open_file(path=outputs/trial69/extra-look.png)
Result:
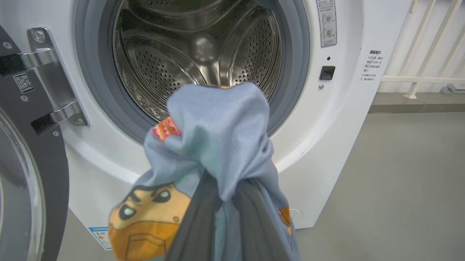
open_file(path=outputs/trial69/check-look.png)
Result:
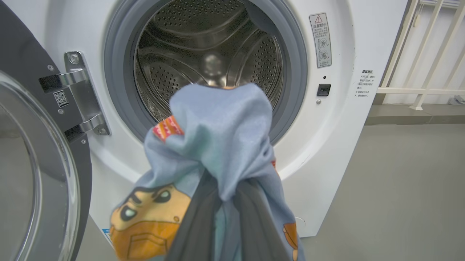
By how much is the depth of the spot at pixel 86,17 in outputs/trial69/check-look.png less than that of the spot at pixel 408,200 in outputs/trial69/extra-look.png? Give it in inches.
14.8 inches.
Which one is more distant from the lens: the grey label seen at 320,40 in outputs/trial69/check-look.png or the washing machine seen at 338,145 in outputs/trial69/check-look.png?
The washing machine.
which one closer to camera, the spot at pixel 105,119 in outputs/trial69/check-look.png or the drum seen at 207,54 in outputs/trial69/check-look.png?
The spot at pixel 105,119 in outputs/trial69/check-look.png.
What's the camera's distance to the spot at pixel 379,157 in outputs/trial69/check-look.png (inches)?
Approximately 34.2 inches.
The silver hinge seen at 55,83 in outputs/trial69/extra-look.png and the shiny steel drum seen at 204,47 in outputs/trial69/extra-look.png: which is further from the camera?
The shiny steel drum.
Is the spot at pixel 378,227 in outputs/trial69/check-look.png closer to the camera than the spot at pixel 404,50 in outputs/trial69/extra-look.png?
Yep.
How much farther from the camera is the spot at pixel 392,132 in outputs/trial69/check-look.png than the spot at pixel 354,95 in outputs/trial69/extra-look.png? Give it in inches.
31.5 inches.
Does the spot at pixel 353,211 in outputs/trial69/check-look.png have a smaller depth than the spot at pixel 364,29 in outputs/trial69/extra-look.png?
Nope.
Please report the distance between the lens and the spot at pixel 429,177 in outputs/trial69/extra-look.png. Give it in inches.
Approximately 27.2 inches.
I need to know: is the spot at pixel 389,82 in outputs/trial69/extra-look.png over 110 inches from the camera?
Nope.
